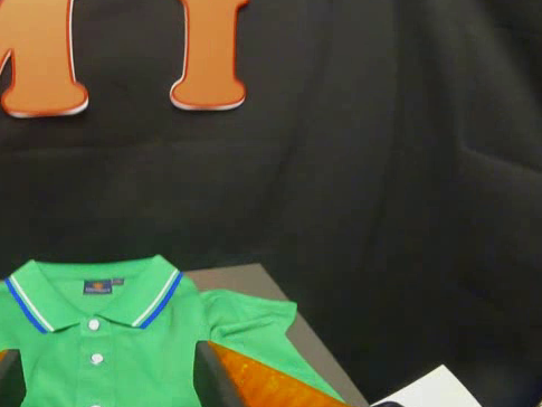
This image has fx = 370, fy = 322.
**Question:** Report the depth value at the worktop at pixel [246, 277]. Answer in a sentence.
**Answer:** The range from the camera to the worktop at pixel [246, 277] is 40.7 cm.

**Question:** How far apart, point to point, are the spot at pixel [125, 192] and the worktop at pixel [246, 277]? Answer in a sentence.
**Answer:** The Euclidean distance from the spot at pixel [125, 192] to the worktop at pixel [246, 277] measures 41.5 cm.

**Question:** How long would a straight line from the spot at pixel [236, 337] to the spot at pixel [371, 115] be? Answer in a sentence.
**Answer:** The spot at pixel [236, 337] and the spot at pixel [371, 115] sit about 82.9 cm from each other.

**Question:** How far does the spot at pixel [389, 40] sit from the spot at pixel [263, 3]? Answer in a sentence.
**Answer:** As the crow flies, the spot at pixel [263, 3] to the spot at pixel [389, 40] is 40.0 cm.

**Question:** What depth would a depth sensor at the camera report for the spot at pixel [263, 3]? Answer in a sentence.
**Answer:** Along the camera's viewing axis, the spot at pixel [263, 3] is 69.5 cm out.

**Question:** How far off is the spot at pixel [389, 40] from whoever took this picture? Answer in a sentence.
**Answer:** The z-distance from the camera to the spot at pixel [389, 40] is 88.9 cm.

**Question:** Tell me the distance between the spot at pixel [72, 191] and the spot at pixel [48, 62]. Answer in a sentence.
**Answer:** Measured point to point, the spot at pixel [72, 191] and the spot at pixel [48, 62] are 29.9 cm apart.

